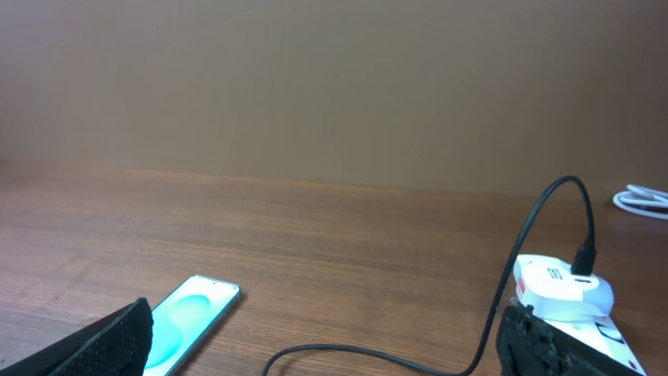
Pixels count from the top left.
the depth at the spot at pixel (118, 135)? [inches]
Maybe 28.1 inches.
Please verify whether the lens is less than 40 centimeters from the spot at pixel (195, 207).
No
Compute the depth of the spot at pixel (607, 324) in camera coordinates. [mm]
Roughly 313 millimeters.
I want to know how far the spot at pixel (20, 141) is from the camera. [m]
Close to 0.772 meters.
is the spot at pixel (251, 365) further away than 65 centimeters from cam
No
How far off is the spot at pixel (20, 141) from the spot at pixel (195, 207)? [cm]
Estimated: 52.9 centimeters.
